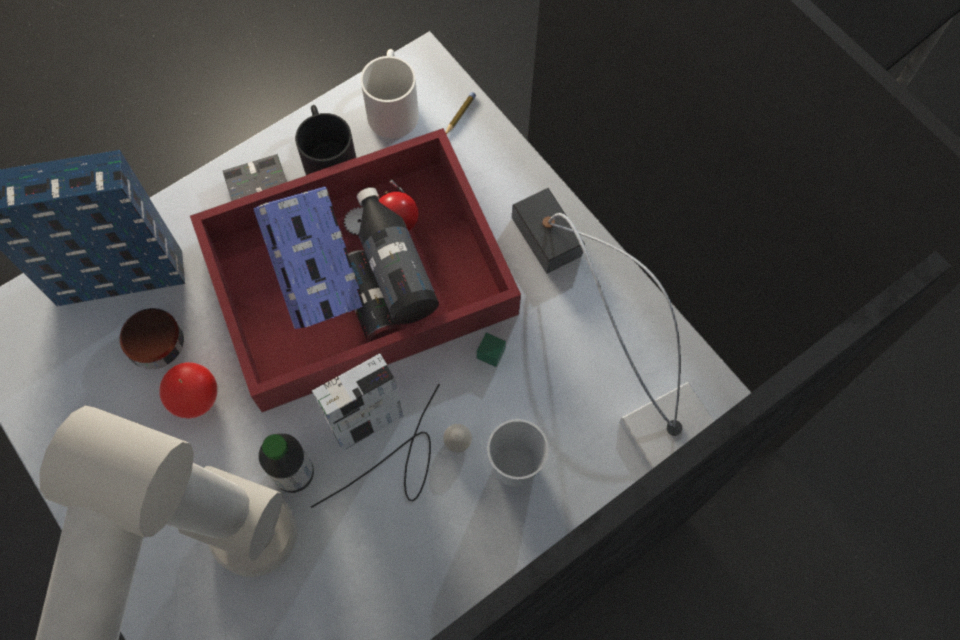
distance from the cup at pixel (517, 451) to the box at pixel (309, 257) (metres) = 0.40
distance from the mug at pixel (324, 141) to pixel (638, 136) (metres) = 0.59
distance from pixel (729, 357) to the block at pixel (491, 349) (metres) = 0.79
distance from pixel (127, 153) to pixel (283, 178) (metres) = 1.06
distance from pixel (162, 58) to pixel (240, 27) (metres) = 0.21
